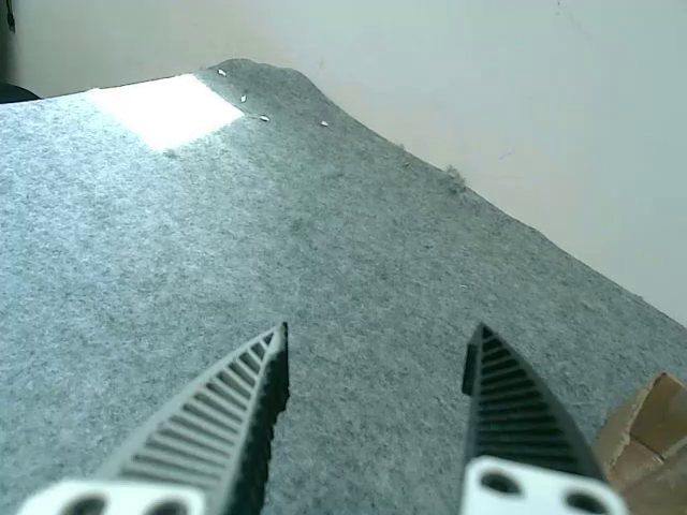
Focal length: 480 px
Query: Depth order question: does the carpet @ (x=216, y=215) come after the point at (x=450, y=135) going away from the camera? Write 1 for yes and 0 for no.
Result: 0
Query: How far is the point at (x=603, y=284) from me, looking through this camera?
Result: 47 centimetres
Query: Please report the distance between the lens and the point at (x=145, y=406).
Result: 26 centimetres
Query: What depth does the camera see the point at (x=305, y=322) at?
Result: 32 centimetres
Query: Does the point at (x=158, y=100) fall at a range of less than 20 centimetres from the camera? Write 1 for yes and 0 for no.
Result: 0
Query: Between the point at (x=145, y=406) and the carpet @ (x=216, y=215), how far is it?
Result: 16 centimetres
